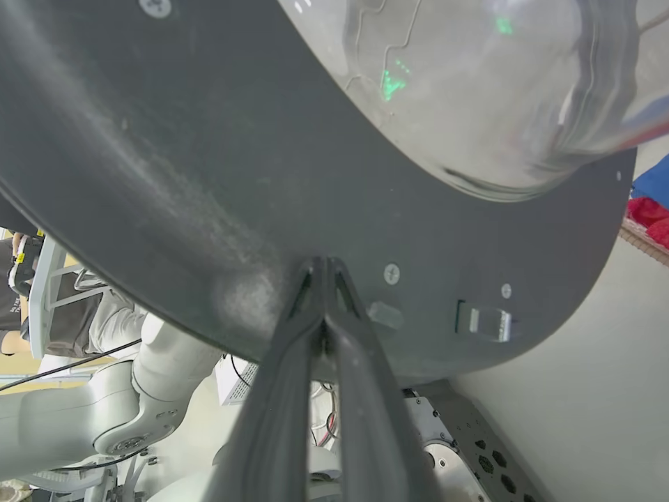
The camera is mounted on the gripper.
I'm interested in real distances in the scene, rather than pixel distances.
dist the spot at x=660, y=219 to the spot at x=617, y=325: 0.172 metres
the spot at x=589, y=419 to the spot at x=562, y=408 dist: 0.036 metres
viewer distance to the spot at x=617, y=325: 0.491 metres
the spot at x=647, y=376 distance to camera: 0.458 metres
depth reading for the spot at x=589, y=419: 0.495 metres
the spot at x=640, y=422 camera range: 0.455 metres
the spot at x=629, y=276 depth: 0.484 metres
